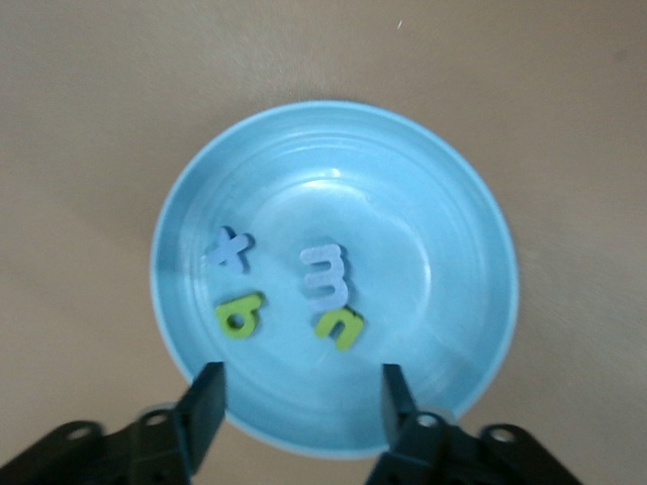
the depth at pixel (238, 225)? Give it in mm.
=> 233
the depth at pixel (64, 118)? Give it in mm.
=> 245
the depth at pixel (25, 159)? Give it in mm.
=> 254
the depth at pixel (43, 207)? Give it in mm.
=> 259
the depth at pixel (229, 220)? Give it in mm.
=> 232
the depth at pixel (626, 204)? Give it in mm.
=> 206
